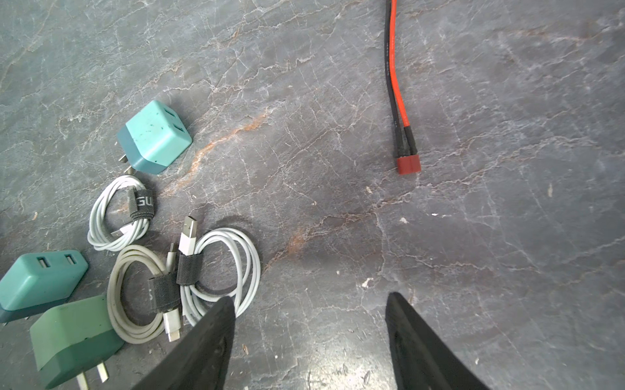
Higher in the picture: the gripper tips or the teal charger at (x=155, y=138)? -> the teal charger at (x=155, y=138)
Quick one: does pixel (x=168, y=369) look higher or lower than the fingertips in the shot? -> lower
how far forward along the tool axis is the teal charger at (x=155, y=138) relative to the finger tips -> 11 centimetres
